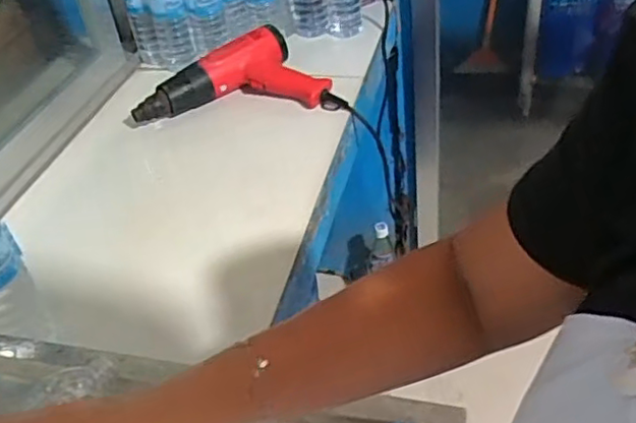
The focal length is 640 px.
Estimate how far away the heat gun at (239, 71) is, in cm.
102.8
